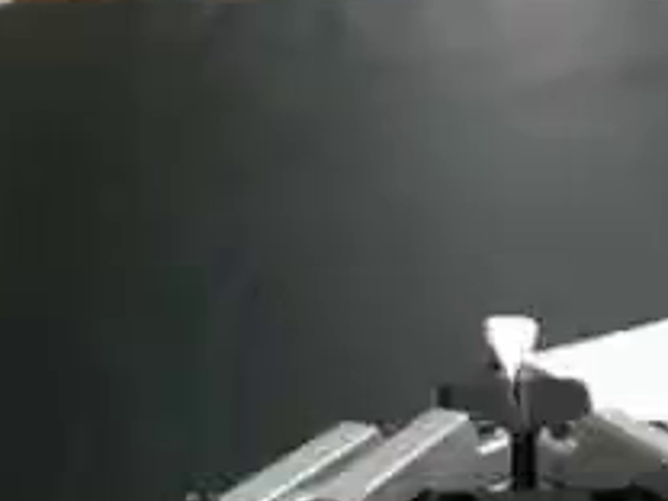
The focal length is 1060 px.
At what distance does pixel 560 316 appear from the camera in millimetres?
359

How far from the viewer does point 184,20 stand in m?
0.564

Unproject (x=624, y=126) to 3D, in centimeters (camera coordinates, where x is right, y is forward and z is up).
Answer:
(12.2, 43.1, 5.2)

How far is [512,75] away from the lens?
47.4 centimetres

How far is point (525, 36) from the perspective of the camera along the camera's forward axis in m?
0.495

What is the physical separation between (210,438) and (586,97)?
218 mm

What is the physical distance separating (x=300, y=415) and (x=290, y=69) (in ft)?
0.701

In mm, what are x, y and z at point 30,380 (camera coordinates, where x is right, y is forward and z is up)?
(-102, 383, -43)

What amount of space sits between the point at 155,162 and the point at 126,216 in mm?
35

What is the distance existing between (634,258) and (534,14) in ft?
0.593

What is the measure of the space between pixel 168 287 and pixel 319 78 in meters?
0.141

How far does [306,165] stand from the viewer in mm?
451

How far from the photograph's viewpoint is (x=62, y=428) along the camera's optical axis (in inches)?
14.34

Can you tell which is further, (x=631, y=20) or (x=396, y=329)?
(x=631, y=20)

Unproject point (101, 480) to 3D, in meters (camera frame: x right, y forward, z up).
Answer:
(-0.070, 0.345, -0.069)

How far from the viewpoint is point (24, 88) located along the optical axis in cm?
53.5

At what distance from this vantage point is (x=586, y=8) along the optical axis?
0.506 meters

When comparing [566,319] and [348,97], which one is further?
[348,97]

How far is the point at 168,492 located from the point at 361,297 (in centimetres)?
9.4

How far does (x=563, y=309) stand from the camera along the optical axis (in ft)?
1.184
